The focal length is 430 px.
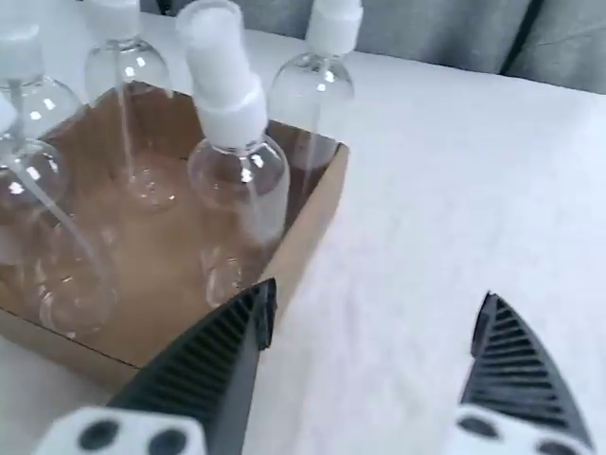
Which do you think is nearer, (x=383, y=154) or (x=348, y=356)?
(x=348, y=356)

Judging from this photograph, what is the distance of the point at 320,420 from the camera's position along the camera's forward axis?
225mm

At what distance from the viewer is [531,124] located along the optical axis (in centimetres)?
41.9

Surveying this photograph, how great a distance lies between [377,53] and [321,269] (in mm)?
304

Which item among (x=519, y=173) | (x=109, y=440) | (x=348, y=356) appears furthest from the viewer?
(x=519, y=173)

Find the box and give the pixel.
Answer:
[322,205]

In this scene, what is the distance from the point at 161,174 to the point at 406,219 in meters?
0.19

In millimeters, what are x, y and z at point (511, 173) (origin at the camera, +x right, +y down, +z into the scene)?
(171, -46, 367)

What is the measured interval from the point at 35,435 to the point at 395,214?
25.4 centimetres

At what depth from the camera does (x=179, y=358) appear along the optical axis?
0.10 meters

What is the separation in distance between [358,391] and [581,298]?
0.17 meters

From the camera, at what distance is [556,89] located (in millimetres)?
465

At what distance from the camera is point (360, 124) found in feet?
1.29

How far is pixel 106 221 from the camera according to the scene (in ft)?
0.99

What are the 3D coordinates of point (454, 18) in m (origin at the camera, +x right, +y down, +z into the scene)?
(0.144, -0.210, 0.431)

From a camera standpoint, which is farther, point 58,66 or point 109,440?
point 58,66

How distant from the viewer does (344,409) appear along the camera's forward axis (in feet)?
0.75

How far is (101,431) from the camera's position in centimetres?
7.3
